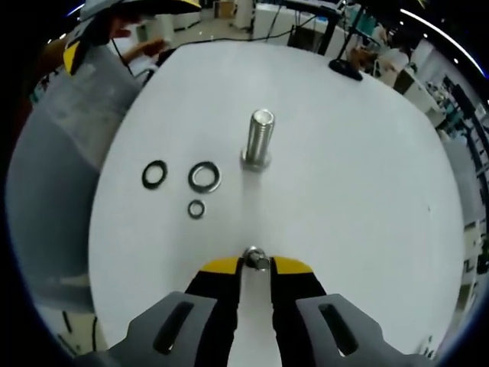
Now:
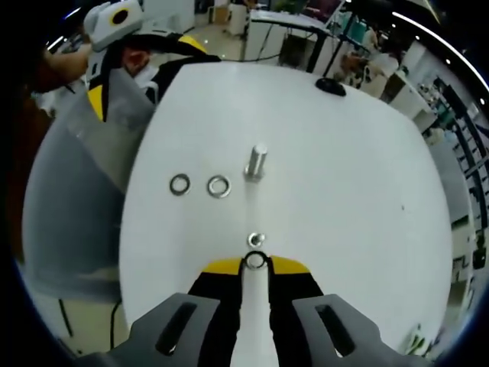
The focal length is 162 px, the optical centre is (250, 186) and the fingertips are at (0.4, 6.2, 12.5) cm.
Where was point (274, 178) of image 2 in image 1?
[278, 168]
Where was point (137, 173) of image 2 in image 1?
[113, 159]
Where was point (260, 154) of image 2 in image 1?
[264, 126]
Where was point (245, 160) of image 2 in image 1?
[243, 142]
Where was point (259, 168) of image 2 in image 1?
[261, 151]
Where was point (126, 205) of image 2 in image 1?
[97, 197]
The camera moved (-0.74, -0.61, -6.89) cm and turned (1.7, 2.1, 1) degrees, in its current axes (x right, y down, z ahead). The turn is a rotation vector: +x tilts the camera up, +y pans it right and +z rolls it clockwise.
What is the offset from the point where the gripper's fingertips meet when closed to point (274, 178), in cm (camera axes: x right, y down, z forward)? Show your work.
In image 1: (278, 168)
Lens distortion: small
Without the rotation = (278, 168) rotated by (-1.7, -2.1, -1) degrees = (272, 173)
Shift in y = 173 - 178 = -5 px, too small to triangulate
Depth: about 25.2 cm
Right of the camera = (x - centre x) * depth / focal length = (274 - 250) * 25.2 / 162 = 3.7 cm
Down from the camera = (y - centre y) * depth / focal length = (178 - 186) * 25.2 / 162 = -1.2 cm
From the fingertips = (right, down, depth) - fingertips = (3.7, -1.2, 25.2) - (0.4, 6.2, 12.5) = (3.3, -7.4, 12.7) cm
If I closed now, would that point be between the fingertips? no
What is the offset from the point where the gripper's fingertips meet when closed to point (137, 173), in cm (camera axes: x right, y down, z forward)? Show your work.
In image 1: (113, 159)
Lens distortion: too large to triangulate
Depth: about 22.9 cm
Right of the camera: about -19.3 cm
Down from the camera: about -2.3 cm
From the fingertips = (right, down, depth) - fingertips = (-19.3, -2.3, 22.9) - (0.4, 6.2, 12.5) = (-19.7, -8.5, 10.4) cm
If I closed now, would that point be between the fingertips? no
